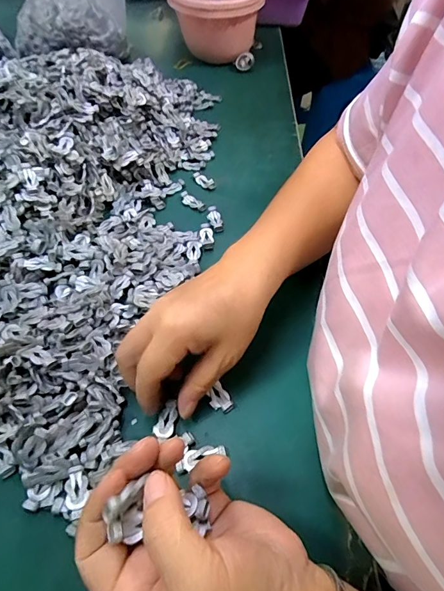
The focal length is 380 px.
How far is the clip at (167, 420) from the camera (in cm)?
28.7
